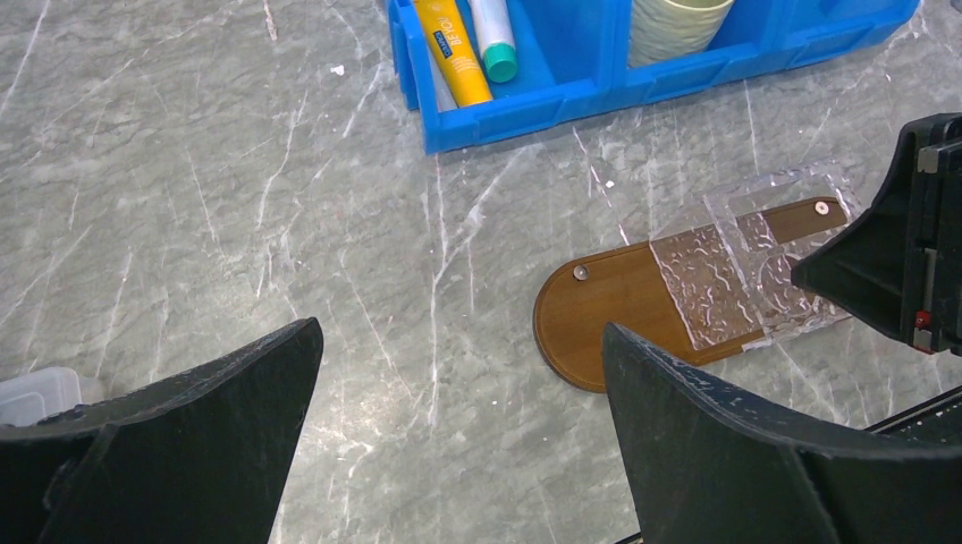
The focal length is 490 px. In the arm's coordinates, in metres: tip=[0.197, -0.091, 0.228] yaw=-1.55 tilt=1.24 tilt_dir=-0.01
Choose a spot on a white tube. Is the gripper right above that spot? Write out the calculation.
White tube: pixel (492, 34)
Spot straight below the gripper: (439, 401)
Error right in the image ≈ 0.032 m
Error up in the image ≈ 0.304 m
Image right, in the arm's axes = (cos(yaw), sin(yaw)) = (cos(-1.55), sin(-1.55)) = (0.021, -1.000)
Image up, in the arm's axes = (-sin(yaw), cos(yaw)) = (1.000, 0.021)
Move = error right × image right + error up × image up = 0.032 × (0.021, -1.000) + 0.304 × (1.000, 0.021) = (0.305, -0.026) m
Target = tip + move = (0.197, -0.091) + (0.305, -0.026) = (0.502, -0.117) m
Distance to move = √(0.305² + (-0.026)²) = 0.306 m
Lined up (within 0.02 m)? 0.306 ≥ 0.02, so no
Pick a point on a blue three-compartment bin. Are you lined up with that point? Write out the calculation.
Blue three-compartment bin: pixel (575, 82)
Spot straight below the gripper: (439, 401)
Error right in the image ≈ 0.095 m
Error up in the image ≈ 0.239 m
Image right, in the arm's axes = (cos(yaw), sin(yaw)) = (cos(-1.55), sin(-1.55)) = (0.021, -1.000)
Image up, in the arm's axes = (-sin(yaw), cos(yaw)) = (1.000, 0.021)
Move = error right × image right + error up × image up = 0.095 × (0.021, -1.000) + 0.239 × (1.000, 0.021) = (0.241, -0.090) m
Target = tip + move = (0.197, -0.091) + (0.241, -0.090) = (0.438, -0.181) m
Distance to move = √(0.241² + (-0.090)²) = 0.257 m
Lined up (within 0.02 m)? 0.257 ≥ 0.02, so no
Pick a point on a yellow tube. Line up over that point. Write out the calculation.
Yellow tube: pixel (452, 56)
Spot straight below the gripper: (439, 401)
Error right in the image ≈ -0.002 m
Error up in the image ≈ 0.282 m
Image right, in the arm's axes = (cos(yaw), sin(yaw)) = (cos(-1.55), sin(-1.55)) = (0.021, -1.000)
Image up, in the arm's axes = (-sin(yaw), cos(yaw)) = (1.000, 0.021)
Move = error right × image right + error up × image up = -0.002 × (0.021, -1.000) + 0.282 × (1.000, 0.021) = (0.282, 0.008) m
Target = tip + move = (0.197, -0.091) + (0.282, 0.008) = (0.479, -0.083) m
Distance to move = √(0.282² + 0.008²) = 0.282 m
Lined up already (within 0.02 m)? 0.282 ≥ 0.02, so no
